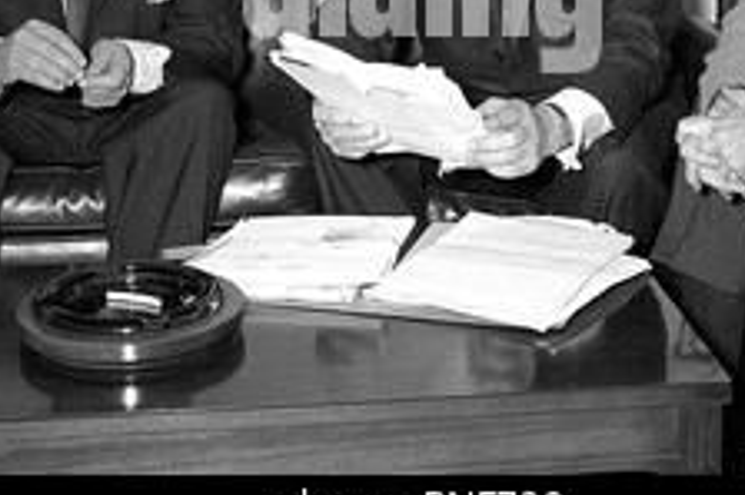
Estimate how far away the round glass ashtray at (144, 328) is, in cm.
175.8
